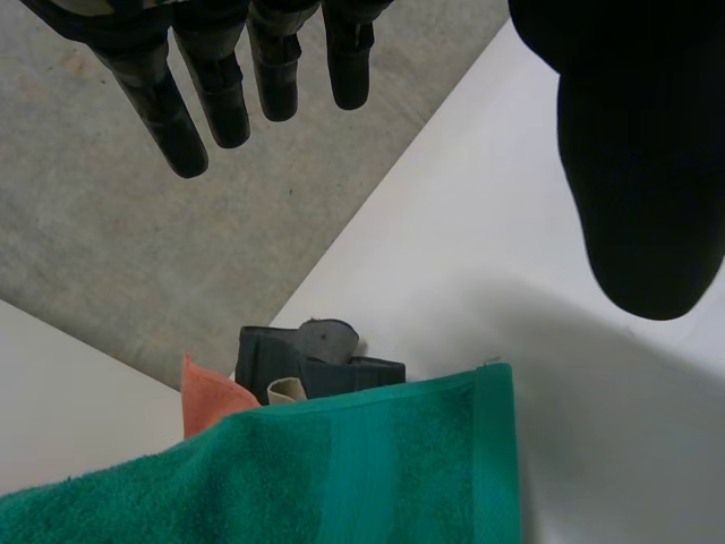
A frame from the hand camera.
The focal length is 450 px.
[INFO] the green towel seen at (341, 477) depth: 22.1 centimetres
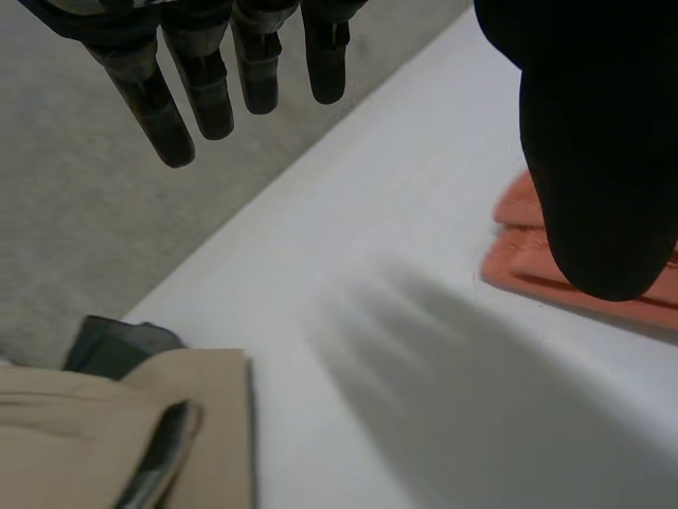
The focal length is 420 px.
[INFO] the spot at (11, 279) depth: 63.2 centimetres
